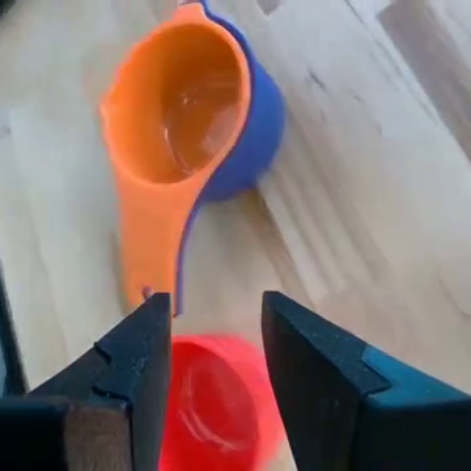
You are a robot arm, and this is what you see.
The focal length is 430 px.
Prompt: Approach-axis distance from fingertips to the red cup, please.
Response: 8.0 centimetres.

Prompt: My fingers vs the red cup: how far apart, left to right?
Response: Right by 1.2 centimetres.

